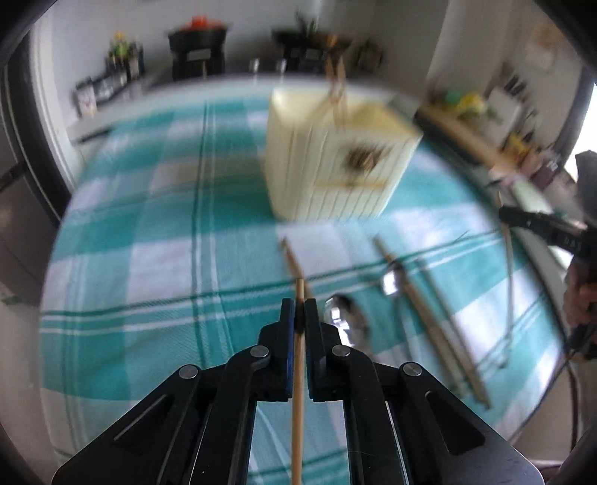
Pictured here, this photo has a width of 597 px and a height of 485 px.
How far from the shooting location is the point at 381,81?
2.598 feet

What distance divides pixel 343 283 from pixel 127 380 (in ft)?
0.80

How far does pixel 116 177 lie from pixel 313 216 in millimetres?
346

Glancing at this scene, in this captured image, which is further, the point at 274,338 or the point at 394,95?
the point at 394,95

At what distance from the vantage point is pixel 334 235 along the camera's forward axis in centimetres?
27.9

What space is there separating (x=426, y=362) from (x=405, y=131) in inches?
10.56

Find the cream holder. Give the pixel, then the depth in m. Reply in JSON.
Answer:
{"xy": [335, 160], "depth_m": 0.214}

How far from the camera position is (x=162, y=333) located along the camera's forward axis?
0.18 m

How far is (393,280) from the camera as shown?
235mm

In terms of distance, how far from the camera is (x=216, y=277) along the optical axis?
8.85 inches

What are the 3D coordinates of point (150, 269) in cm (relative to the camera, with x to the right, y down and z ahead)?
(-16.0, 2.5, 21.6)

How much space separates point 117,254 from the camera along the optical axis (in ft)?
0.71

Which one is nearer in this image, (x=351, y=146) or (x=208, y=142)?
(x=351, y=146)

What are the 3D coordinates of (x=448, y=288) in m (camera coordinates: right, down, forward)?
(0.201, 0.055, 0.253)

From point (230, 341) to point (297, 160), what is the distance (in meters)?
0.18

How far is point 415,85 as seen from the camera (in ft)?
2.36

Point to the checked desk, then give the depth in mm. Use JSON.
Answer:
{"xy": [149, 223], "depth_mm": 251}

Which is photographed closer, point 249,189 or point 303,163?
point 303,163

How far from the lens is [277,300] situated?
0.22m
